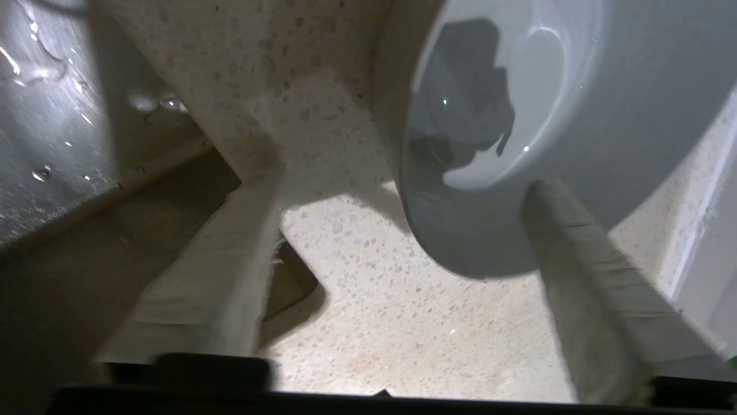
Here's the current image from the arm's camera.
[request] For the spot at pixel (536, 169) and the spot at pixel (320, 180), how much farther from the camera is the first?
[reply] 1.2 inches
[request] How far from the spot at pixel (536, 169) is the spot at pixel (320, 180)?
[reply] 4.1 inches
